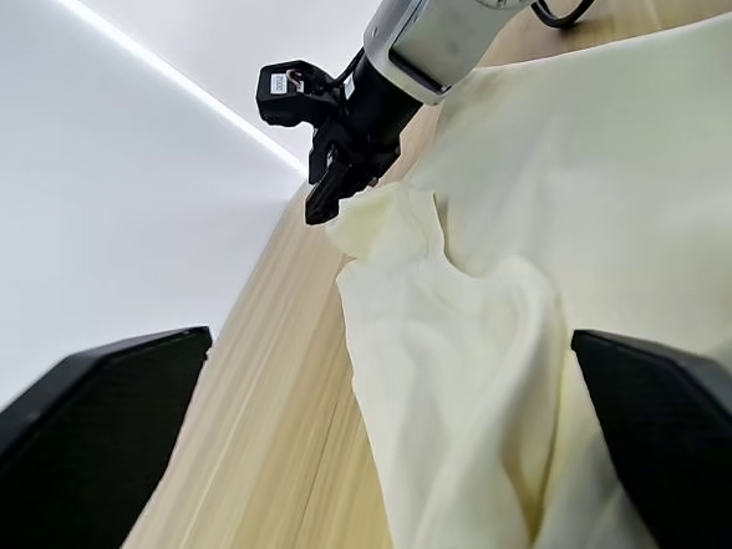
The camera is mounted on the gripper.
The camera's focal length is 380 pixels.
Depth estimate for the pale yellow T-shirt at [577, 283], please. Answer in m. 0.16 m
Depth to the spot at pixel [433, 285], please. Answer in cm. 22 cm
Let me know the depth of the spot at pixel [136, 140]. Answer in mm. 746 mm
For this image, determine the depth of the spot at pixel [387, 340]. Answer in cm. 23 cm
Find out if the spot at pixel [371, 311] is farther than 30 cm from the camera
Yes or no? No
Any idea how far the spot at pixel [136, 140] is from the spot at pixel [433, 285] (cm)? 75 cm
